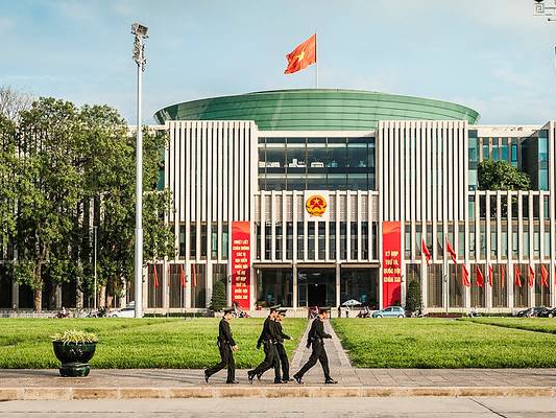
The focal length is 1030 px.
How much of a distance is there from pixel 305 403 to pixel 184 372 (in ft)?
23.3

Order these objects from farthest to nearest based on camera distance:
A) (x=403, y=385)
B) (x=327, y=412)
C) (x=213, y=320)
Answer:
(x=213, y=320) → (x=403, y=385) → (x=327, y=412)

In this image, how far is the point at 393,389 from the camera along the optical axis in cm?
2130

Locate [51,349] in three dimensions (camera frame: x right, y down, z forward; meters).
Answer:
(-7.43, 4.61, 33.89)

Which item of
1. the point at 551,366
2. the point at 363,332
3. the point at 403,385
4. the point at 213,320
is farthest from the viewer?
the point at 213,320

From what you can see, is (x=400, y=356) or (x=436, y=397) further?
(x=400, y=356)

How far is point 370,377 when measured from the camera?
24598 millimetres

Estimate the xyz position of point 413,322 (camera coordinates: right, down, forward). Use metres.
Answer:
(8.90, 7.43, 67.20)

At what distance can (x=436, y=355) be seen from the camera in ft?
101

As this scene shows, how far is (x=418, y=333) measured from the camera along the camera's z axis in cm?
4653

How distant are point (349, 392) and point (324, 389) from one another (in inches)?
20.8

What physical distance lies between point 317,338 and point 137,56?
46.9 meters

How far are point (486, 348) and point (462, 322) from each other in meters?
34.0

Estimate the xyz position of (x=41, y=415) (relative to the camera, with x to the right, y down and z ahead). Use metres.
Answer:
(-4.16, 3.62, 18.13)

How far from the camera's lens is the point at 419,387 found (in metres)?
21.7

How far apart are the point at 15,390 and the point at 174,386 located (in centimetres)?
332

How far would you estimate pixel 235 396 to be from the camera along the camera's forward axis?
2151 cm

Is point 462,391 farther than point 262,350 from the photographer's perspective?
No

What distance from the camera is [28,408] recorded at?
63.8 feet

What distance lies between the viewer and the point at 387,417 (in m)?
17.4

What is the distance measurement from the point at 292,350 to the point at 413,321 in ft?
117

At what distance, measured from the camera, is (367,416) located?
17596 mm

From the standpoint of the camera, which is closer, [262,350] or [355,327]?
[262,350]
